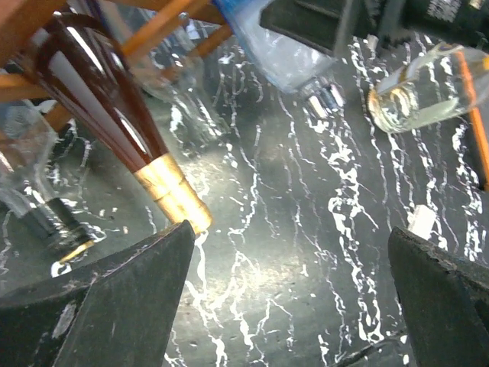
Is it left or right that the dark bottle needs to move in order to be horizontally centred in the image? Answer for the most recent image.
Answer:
right
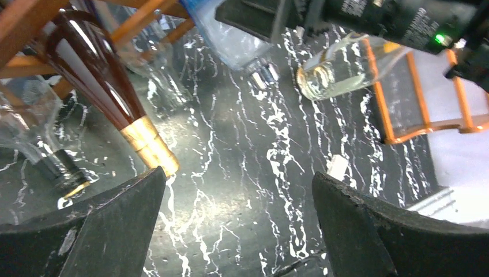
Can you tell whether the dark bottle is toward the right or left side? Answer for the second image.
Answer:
left
